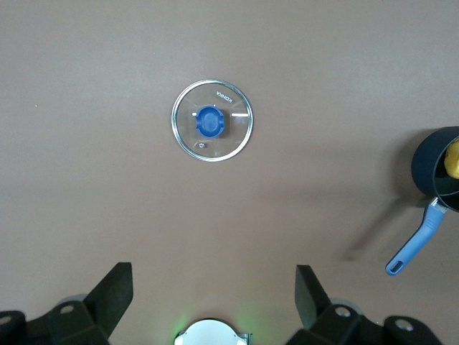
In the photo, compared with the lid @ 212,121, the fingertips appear lower.
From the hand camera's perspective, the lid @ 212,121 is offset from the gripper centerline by 13.4 cm up.
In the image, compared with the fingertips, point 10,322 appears lower.
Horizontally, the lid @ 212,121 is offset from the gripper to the left.
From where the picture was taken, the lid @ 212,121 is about 54.0 cm away.
